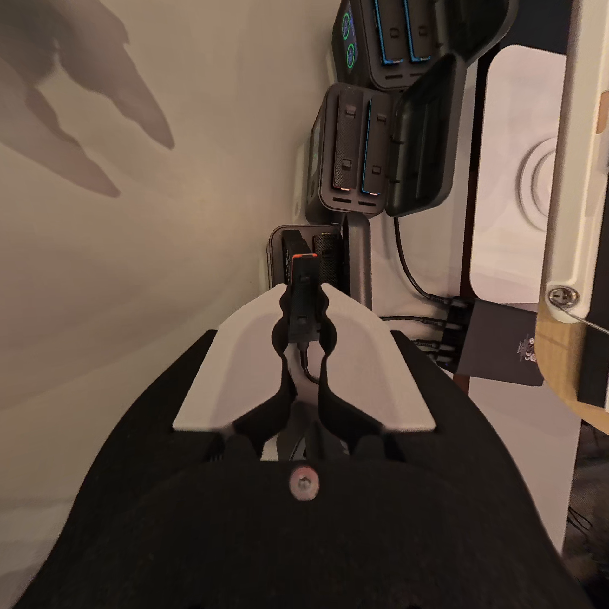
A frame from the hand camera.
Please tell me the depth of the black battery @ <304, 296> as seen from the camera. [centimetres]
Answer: 14.2
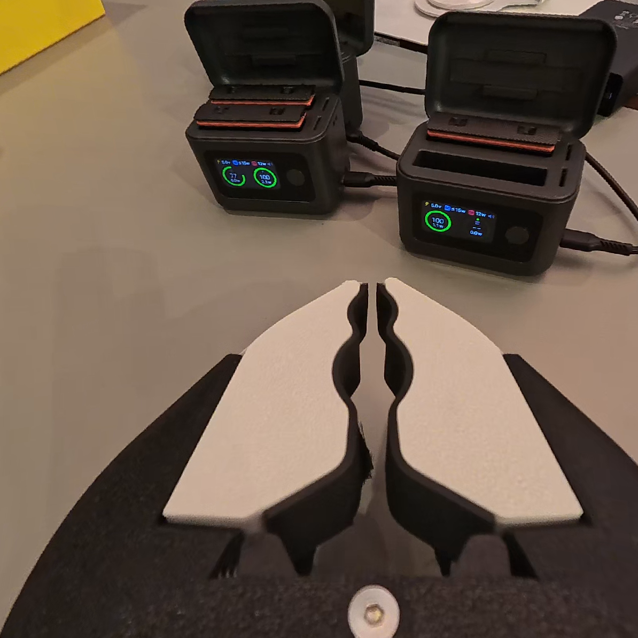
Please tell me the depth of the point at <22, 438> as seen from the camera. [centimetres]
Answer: 20.1
